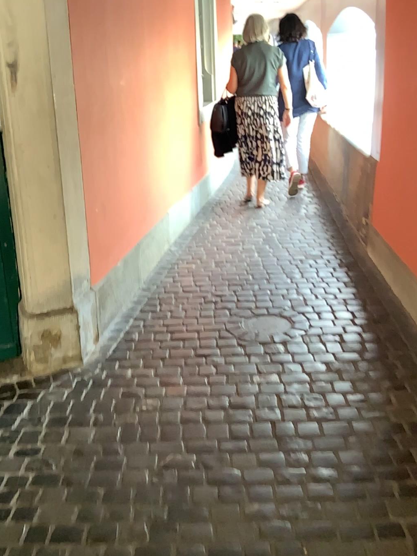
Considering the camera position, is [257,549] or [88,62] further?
[88,62]

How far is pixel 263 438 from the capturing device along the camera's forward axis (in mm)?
2540

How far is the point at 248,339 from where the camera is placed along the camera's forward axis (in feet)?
11.0

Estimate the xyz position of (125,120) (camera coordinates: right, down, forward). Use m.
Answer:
(-0.47, -0.89, 3.67)

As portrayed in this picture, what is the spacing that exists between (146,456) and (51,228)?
1111 millimetres

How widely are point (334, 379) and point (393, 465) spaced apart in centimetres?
62

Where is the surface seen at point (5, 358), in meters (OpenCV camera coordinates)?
(-0.98, 0.38, 3.17)

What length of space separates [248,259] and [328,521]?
101 inches

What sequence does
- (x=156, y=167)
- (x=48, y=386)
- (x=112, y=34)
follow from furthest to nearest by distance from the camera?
(x=156, y=167) → (x=112, y=34) → (x=48, y=386)

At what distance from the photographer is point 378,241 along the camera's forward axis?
417 centimetres

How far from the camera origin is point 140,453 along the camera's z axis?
2.49 m

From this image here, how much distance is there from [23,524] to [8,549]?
0.37ft

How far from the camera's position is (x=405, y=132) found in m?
3.55

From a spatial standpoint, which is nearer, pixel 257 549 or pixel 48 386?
pixel 257 549

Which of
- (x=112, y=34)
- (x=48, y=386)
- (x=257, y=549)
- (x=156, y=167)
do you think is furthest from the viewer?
(x=156, y=167)

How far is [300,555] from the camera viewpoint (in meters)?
1.98

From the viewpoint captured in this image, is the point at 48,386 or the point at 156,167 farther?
the point at 156,167

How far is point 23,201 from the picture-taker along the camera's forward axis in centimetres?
280

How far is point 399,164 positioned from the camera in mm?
3706

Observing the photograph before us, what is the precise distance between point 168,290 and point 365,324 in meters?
1.22

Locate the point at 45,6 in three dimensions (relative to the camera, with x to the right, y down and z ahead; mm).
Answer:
(-683, -1133, 2700)

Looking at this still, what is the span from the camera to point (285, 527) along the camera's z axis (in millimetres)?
2090

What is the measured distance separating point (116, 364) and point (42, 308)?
46cm
